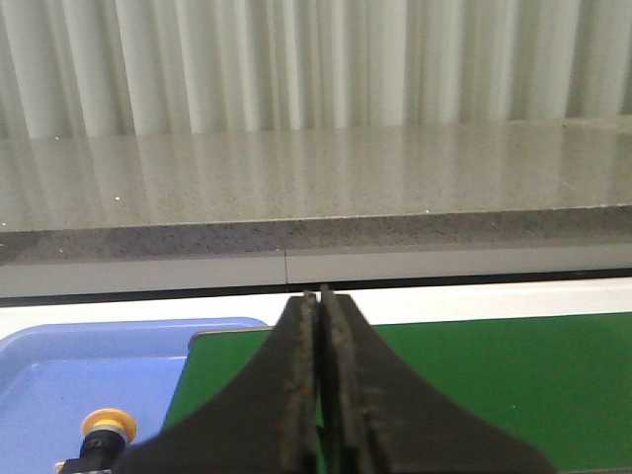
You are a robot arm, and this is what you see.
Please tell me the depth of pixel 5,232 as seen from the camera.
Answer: 0.561 m.
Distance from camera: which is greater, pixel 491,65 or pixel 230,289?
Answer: Pixel 491,65.
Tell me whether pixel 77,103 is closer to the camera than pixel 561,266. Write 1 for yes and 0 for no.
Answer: 0
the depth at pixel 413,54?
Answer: 1.037 m.
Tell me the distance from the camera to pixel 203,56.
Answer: 1.046 m.
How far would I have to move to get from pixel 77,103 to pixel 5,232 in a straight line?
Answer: 0.631 m.
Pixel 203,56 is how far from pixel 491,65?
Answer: 0.615 m.
